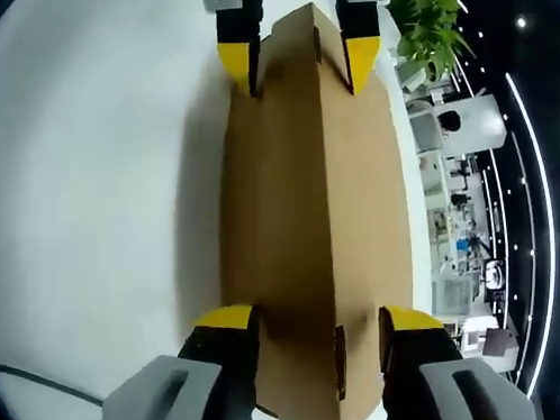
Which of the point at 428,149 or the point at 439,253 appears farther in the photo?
the point at 439,253

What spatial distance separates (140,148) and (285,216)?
0.10 metres

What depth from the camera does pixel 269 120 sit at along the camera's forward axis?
0.14 meters

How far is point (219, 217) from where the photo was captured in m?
0.16

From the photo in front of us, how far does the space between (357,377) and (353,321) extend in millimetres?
34

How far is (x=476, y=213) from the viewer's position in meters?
4.22

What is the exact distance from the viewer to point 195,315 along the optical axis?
0.14m

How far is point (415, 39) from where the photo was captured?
16.57 inches

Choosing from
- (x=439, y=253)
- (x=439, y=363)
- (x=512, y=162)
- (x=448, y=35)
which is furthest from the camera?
(x=512, y=162)

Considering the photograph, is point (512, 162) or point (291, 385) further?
point (512, 162)

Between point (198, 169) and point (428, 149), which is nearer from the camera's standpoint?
point (198, 169)

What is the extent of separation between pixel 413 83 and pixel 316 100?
2.74 m

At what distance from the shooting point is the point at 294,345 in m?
0.10

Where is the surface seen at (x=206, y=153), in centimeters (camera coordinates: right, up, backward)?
(-5.4, 4.0, -16.2)

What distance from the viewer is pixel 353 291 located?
0.332 ft

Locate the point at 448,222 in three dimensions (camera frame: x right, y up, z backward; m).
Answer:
(2.218, -0.194, -2.579)

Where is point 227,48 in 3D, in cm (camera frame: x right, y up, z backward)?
(-3.5, 9.7, -11.8)

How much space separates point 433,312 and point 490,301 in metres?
1.28

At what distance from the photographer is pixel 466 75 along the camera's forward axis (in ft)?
12.09

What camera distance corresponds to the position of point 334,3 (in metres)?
0.47

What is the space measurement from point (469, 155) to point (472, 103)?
1.30m

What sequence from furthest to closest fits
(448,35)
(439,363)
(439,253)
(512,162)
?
(512,162)
(439,253)
(448,35)
(439,363)

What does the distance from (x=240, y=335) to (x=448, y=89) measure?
641.2 cm
